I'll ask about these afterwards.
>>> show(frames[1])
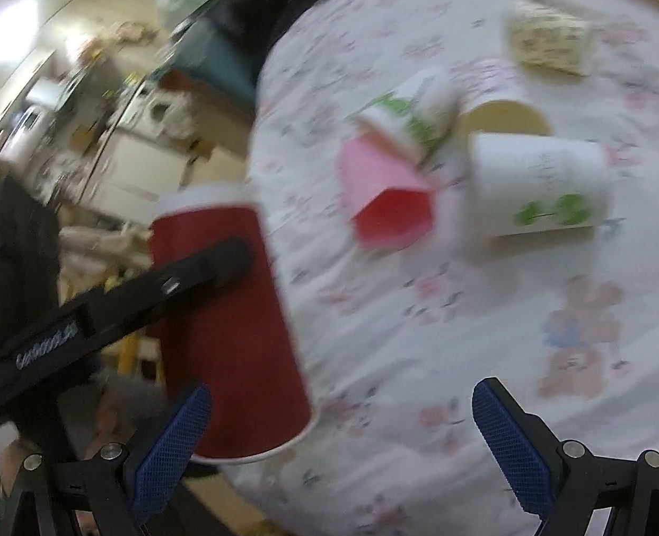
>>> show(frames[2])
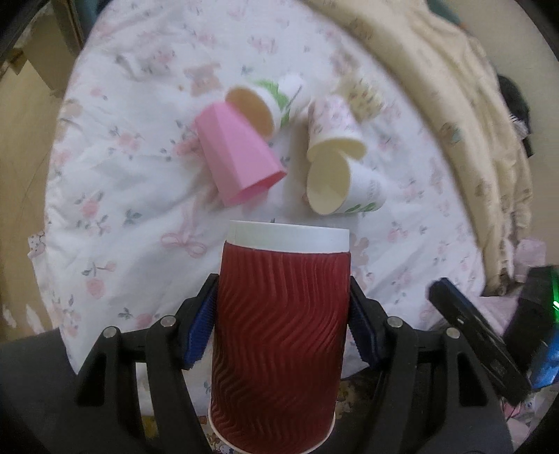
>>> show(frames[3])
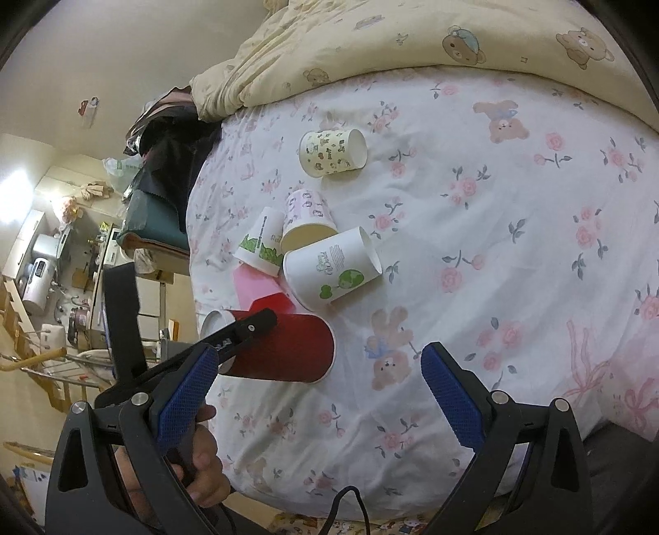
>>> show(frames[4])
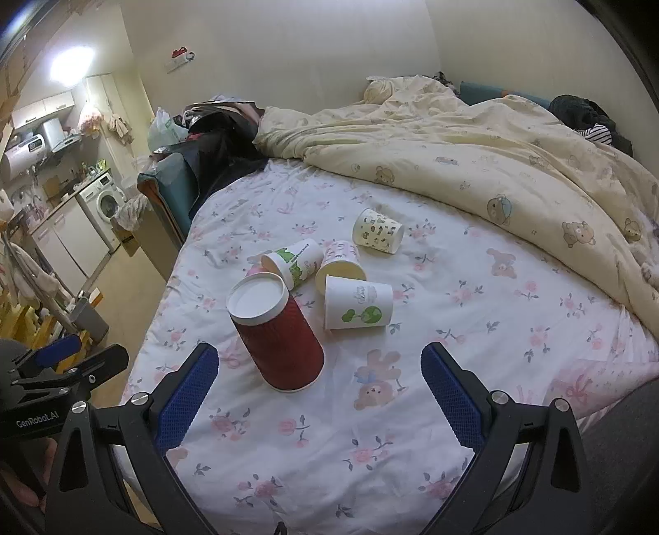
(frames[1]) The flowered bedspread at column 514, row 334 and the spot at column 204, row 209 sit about 188 mm from each other.
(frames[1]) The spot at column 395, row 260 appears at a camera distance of 264 mm.
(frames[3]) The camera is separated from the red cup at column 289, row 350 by 234 mm.
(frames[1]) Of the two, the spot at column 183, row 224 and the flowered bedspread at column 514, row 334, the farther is the flowered bedspread at column 514, row 334.
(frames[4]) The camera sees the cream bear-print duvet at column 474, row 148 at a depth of 506 mm.
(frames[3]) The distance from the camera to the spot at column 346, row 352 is 258 mm.
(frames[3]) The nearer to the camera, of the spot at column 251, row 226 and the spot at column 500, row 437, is the spot at column 500, row 437.
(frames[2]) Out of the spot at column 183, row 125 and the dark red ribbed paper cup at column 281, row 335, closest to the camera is the dark red ribbed paper cup at column 281, row 335.
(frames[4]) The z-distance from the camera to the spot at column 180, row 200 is 621 mm.
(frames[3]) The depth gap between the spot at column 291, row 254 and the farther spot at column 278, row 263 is 82 mm.
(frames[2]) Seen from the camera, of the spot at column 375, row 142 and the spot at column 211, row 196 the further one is the spot at column 375, row 142.
